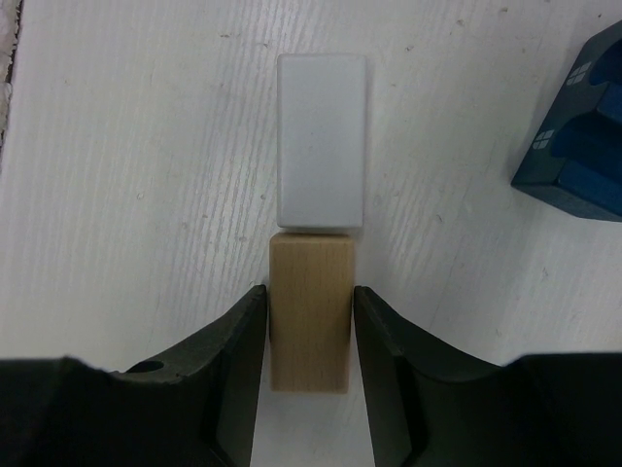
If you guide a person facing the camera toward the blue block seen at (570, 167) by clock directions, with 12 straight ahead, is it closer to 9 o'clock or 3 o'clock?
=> 9 o'clock
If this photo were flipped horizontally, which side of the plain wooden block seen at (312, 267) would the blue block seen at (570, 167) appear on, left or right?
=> Left
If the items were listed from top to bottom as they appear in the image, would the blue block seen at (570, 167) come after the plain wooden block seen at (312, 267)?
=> No
